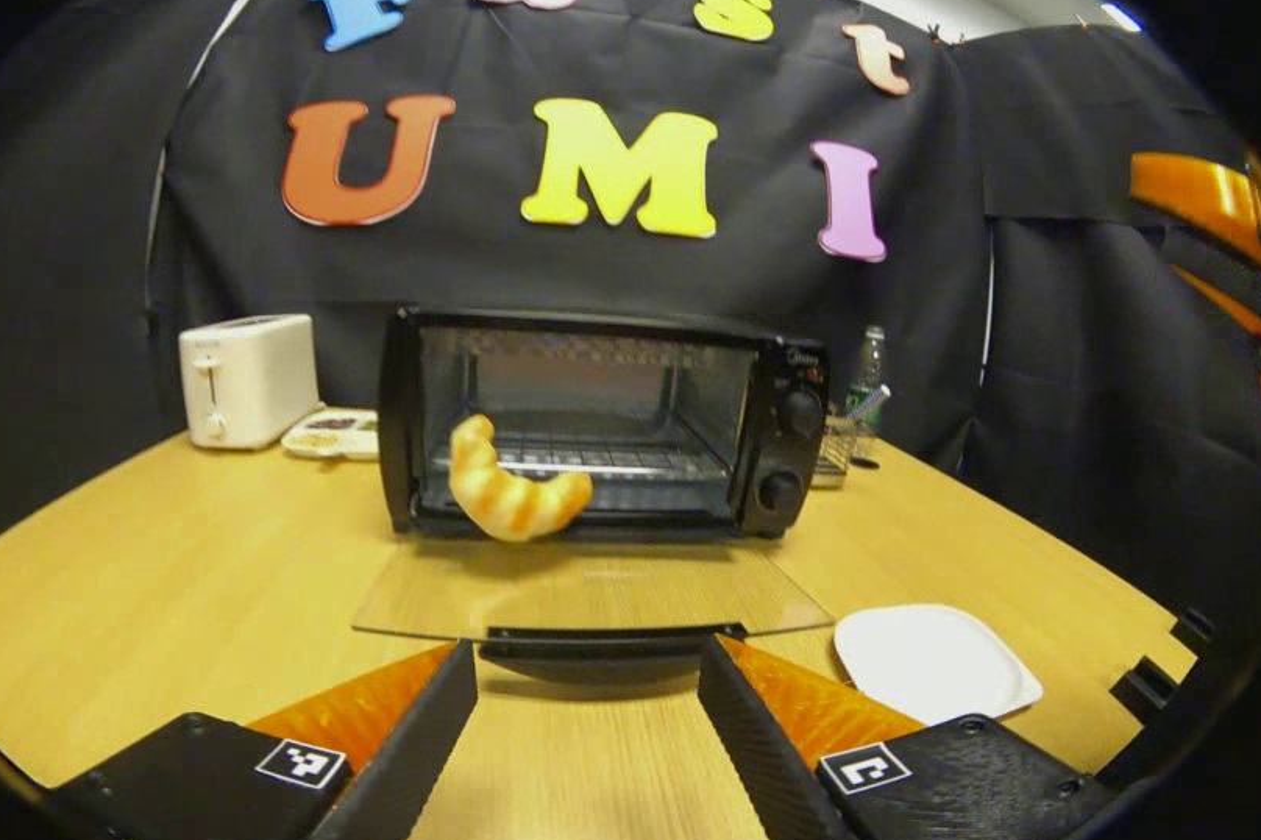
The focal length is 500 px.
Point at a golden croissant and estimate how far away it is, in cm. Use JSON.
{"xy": [515, 484], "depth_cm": 32.0}
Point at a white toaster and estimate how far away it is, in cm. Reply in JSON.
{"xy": [247, 381], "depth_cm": 44.5}
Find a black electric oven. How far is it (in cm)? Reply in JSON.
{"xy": [795, 409], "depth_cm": 33.5}
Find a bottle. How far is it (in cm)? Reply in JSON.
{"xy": [870, 367], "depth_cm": 62.1}
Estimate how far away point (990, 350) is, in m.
0.815
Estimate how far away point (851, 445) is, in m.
0.520
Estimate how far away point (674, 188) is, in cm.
73.5
